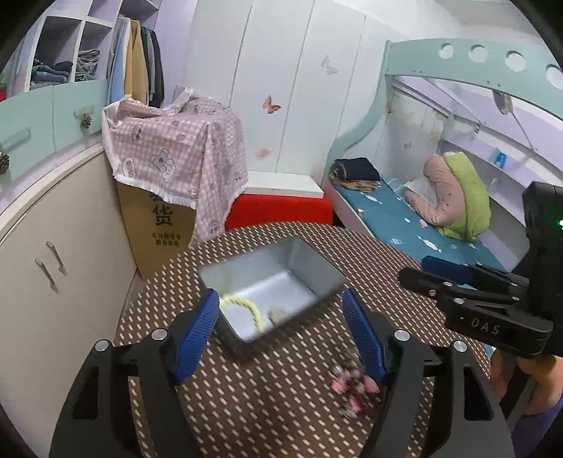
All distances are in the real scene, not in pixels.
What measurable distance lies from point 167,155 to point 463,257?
5.410ft

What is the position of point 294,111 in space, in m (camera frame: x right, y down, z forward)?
(0.083, -0.868, 1.339)

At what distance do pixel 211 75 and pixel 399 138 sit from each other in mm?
1547

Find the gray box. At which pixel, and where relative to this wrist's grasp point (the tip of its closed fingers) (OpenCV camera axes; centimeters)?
[317, 268], offset (4.5, 0.6, 14.8)

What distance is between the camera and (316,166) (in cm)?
162.4

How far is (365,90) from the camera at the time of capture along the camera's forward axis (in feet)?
4.21

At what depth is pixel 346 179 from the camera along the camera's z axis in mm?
1425

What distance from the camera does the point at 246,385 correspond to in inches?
7.19

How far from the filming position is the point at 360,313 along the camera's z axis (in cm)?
9.2

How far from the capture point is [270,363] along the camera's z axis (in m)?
0.21

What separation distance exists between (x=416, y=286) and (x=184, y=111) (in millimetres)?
1400

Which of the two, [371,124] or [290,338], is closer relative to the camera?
[290,338]

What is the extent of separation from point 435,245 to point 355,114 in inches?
42.79

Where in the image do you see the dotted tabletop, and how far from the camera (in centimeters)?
(282, 395), 18.1 centimeters

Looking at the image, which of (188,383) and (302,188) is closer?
(188,383)

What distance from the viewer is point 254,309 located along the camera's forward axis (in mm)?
257

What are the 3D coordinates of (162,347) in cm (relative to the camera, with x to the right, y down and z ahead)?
(-4.5, 4.1, 6.5)

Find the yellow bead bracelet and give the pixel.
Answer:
(248, 305)

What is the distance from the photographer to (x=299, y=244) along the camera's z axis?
0.29 m

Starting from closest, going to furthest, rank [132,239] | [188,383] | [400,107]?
[188,383] → [132,239] → [400,107]
